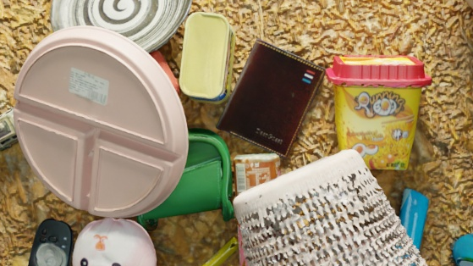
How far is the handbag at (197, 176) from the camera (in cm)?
95.2
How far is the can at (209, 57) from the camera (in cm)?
92.2
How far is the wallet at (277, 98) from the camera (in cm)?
95.9
